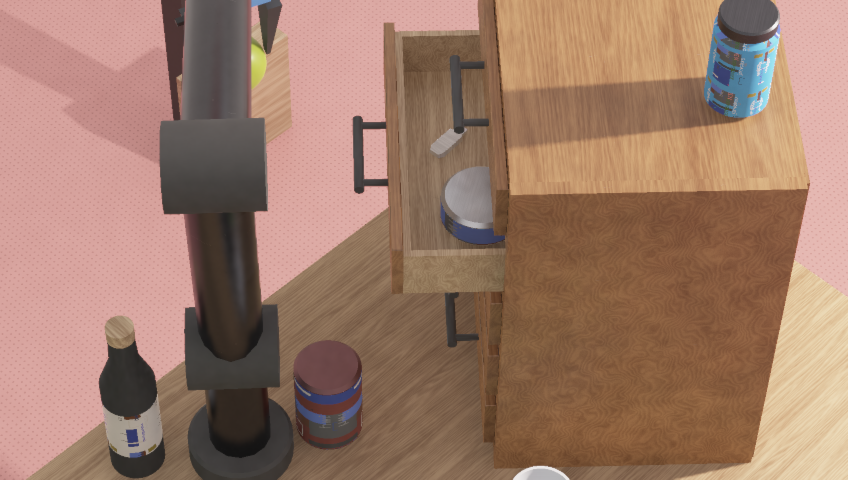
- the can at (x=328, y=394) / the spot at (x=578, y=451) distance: 28 cm
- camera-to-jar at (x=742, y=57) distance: 220 cm
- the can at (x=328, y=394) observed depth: 248 cm
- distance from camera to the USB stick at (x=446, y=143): 247 cm
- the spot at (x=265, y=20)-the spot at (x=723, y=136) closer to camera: the spot at (x=723, y=136)
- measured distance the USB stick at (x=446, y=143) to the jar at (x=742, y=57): 39 cm
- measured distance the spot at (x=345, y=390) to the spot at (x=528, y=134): 40 cm
